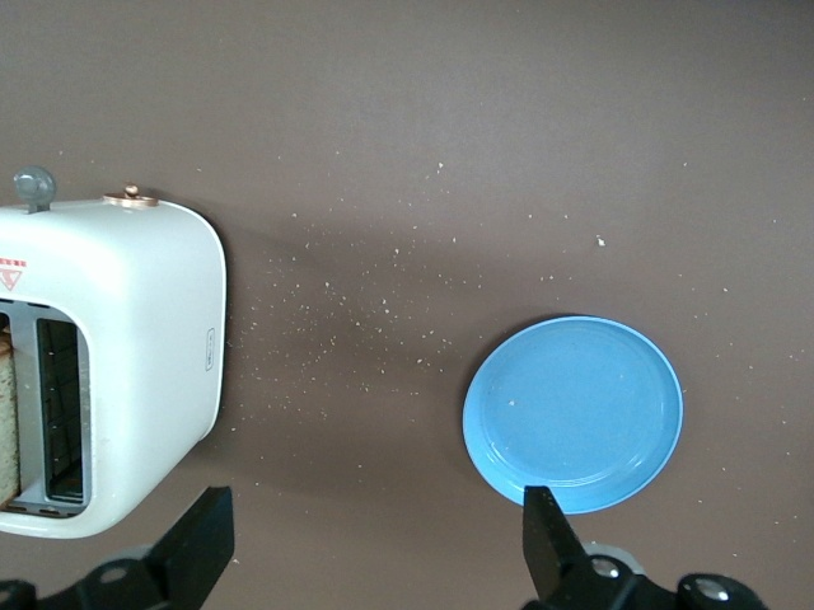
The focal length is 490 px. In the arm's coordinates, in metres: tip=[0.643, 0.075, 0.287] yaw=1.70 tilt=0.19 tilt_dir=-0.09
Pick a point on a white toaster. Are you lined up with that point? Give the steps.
White toaster: at (115, 278)
Spot straight below the gripper: (413, 290)
Gap right in the picture ≈ -0.171 m
Gap up in the picture ≈ 0.045 m
Picture right, in the arm's axes = (cos(yaw), sin(yaw)) = (cos(1.70), sin(1.70)) = (-0.129, 0.992)
Picture up, in the arm's axes = (-sin(yaw), cos(yaw)) = (-0.992, -0.129)
Move = gap right * picture right + gap up * picture up = -0.171 * (-0.129, 0.992) + 0.045 * (-0.992, -0.129) = (-0.023, -0.175) m
New position = tip + move = (0.643, 0.075) + (-0.023, -0.175) = (0.620, -0.100) m
Length of the move = sqrt((-0.023)^2 + (-0.175)^2) = 0.177 m
Lined up (within 0.02 m)? 0.177 >= 0.02, so no
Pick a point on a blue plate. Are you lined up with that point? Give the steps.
Blue plate: at (575, 406)
Spot straight below the gripper: (413, 290)
Gap right in the picture ≈ 0.152 m
Gap up in the picture ≈ -0.112 m
Picture right, in the arm's axes = (cos(yaw), sin(yaw)) = (cos(1.70), sin(1.70)) = (-0.129, 0.992)
Picture up, in the arm's axes = (-sin(yaw), cos(yaw)) = (-0.992, -0.129)
Move = gap right * picture right + gap up * picture up = 0.152 * (-0.129, 0.992) + (-0.112) * (-0.992, -0.129) = (0.091, 0.165) m
New position = tip + move = (0.643, 0.075) + (0.091, 0.165) = (0.734, 0.240) m
Length of the move = sqrt(0.091^2 + 0.165^2) = 0.188 m
Lined up (within 0.02 m)? 0.188 >= 0.02, so no
